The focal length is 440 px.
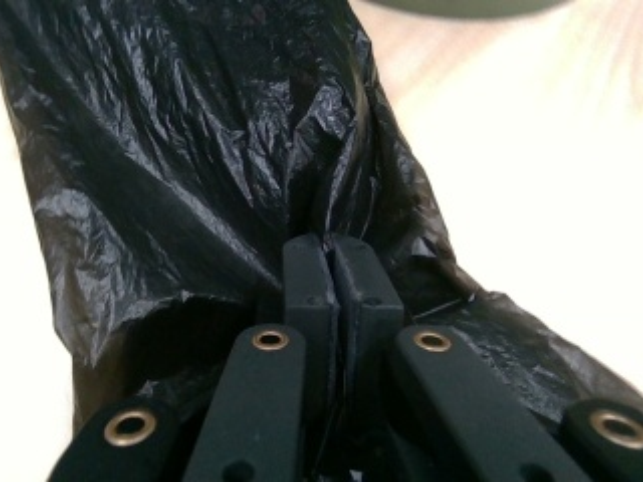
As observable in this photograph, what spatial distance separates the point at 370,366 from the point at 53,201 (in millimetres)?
78

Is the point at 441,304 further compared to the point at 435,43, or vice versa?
the point at 435,43

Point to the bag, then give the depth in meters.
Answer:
(179, 151), 0.110 meters

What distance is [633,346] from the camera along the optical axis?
0.405 ft

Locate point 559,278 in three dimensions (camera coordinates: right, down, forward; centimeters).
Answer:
(6.8, 1.1, 13.0)

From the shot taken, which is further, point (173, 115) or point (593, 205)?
point (593, 205)

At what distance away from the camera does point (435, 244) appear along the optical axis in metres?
0.103

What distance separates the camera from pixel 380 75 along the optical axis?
6.18 inches

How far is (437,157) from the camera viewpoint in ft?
0.473

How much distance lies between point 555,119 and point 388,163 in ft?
0.251

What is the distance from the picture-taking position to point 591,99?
0.163 meters

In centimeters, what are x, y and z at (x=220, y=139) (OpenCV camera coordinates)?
(-2.6, -2.6, 11.1)

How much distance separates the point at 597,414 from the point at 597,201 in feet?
0.335

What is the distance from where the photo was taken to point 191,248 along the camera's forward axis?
9.5cm

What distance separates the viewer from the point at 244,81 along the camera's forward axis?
0.122 metres

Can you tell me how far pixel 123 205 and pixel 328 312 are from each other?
0.180ft

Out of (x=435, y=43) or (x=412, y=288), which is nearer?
(x=412, y=288)

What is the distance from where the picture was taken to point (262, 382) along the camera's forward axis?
2.37 inches
